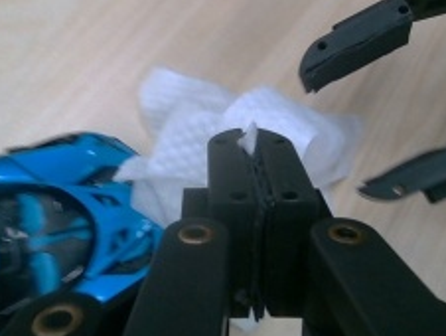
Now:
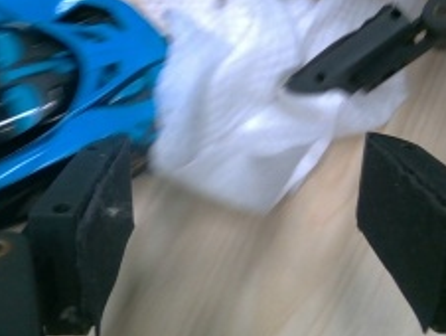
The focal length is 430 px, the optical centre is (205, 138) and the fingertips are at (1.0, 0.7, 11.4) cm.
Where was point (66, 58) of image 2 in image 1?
[84, 224]
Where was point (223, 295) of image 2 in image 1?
out of view
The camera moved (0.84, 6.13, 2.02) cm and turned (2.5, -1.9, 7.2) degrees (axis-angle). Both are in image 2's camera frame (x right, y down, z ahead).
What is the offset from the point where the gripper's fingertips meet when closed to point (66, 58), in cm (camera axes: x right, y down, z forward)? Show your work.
Same point in image 1: (84, 224)
Lens distortion: small
Corrected for the turn = (84, 224) rotated by (-2.5, 1.9, -7.2) degrees = (111, 257)
Disparity in y = 257 - 58 = 199 px
Pixels from centre = 257 - 138 = 119 px
Depth = (focal length · move down - pixels from centre · move ahead) / disparity = (430 · 6.13 - 119 · 2.02) / 199 = (2635.9 - 240.38) / 199 = 2395.52 / 199 = 12.0 cm
Right of the camera = (x - centre x) · depth / focal length = (66 - 205) · 12.0 / 430 = -3.9 cm
Down from the camera = (y - centre y) · depth / focal length = (58 - 138) · 12.0 / 430 = -2.2 cm
From the fingertips = (right, down, depth) - fingertips = (-3.9, -2.2, 12.0) - (1.0, 0.7, 11.4) = (-4.9, -2.9, 0.6) cm
Is that point where the fingertips would close? no
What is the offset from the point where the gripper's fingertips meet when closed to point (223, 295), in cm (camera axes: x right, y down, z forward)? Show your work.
Same point in image 1: out of view, so can't triangulate
Estimated depth ≈ 12.3 cm
Right of the camera = (x - centre x) · depth / focal length = (223 - 205) · 12.3 / 430 = 0.5 cm
Down from the camera = (y - centre y) · depth / focal length = (295 - 138) · 12.3 / 430 = 4.5 cm
From the fingertips = (right, down, depth) - fingertips = (0.5, 4.5, 12.3) - (1.0, 0.7, 11.4) = (-0.5, 3.8, 0.9) cm
Is that point where the fingertips would close? no
